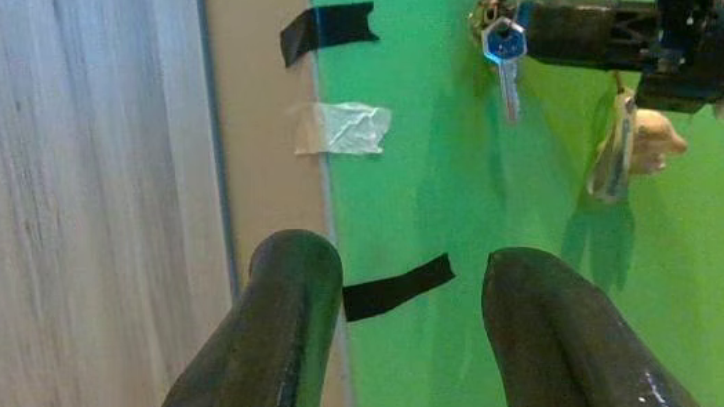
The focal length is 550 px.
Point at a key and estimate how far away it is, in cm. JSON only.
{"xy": [505, 47], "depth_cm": 22.9}
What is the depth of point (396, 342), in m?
0.233
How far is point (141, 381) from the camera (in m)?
0.348
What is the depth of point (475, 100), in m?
0.234
